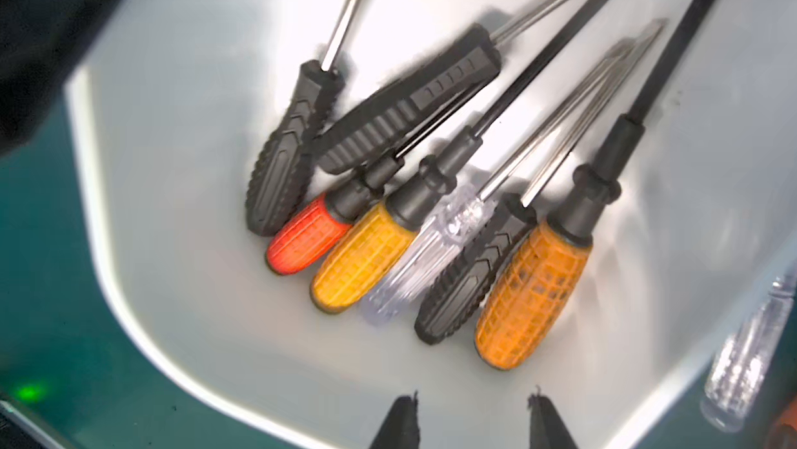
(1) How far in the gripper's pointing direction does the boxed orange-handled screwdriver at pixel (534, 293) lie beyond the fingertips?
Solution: 6.2 cm.
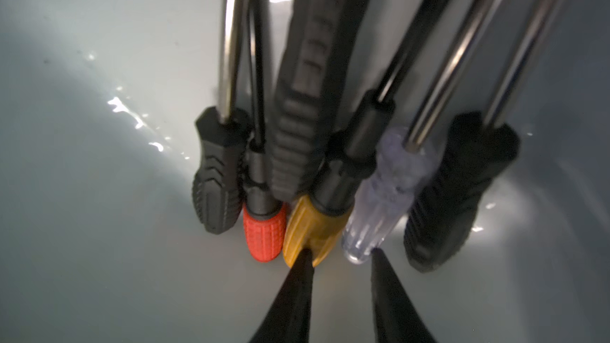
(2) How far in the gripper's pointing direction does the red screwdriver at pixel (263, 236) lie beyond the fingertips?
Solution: 1.8 cm.
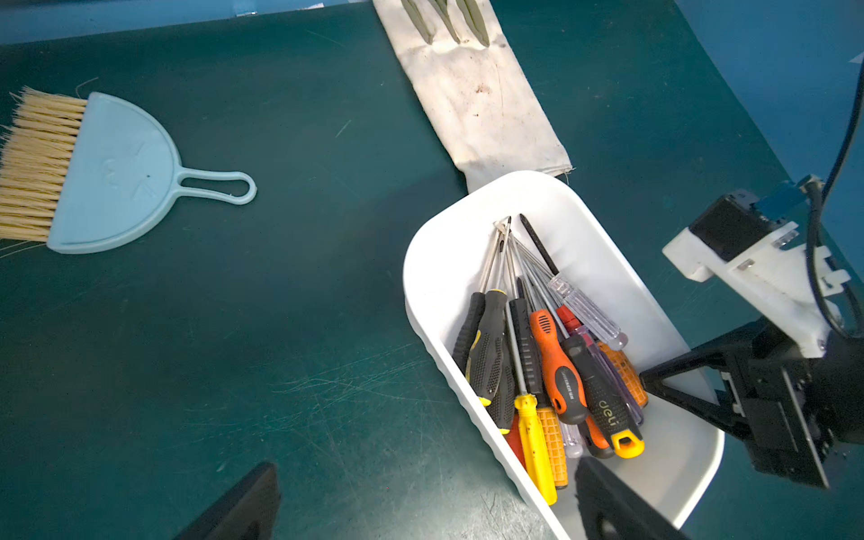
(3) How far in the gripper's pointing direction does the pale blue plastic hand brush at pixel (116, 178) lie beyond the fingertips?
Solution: 16.2 cm.
